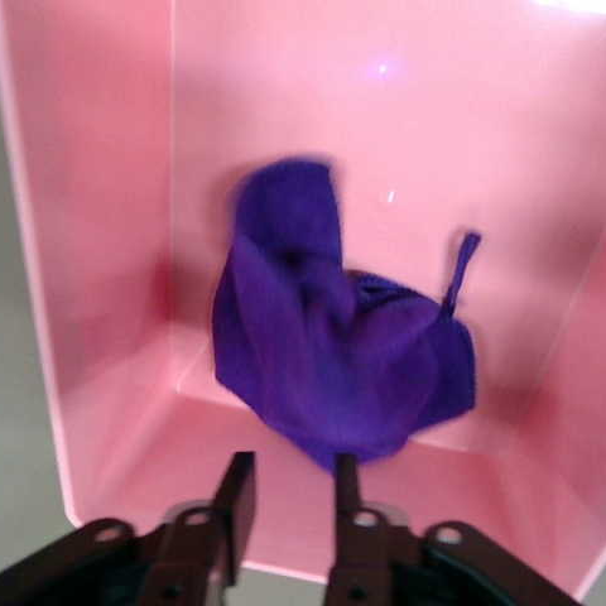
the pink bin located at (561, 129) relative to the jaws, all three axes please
Roughly 11.8 centimeters right, 13.3 centimeters up and 7.4 centimeters forward.
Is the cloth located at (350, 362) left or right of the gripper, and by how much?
It's 2.0 centimeters right.
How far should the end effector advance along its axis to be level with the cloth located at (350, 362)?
The cloth located at (350, 362): 5.8 centimeters.
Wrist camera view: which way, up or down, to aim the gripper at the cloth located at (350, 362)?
That's a move up.
